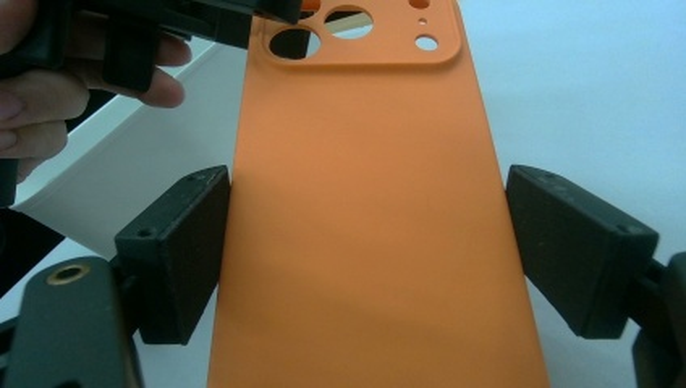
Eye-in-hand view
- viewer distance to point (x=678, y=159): 14.3 centimetres
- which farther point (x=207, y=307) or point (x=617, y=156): point (x=207, y=307)
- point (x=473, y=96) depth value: 9.9 centimetres
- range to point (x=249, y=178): 9.1 centimetres
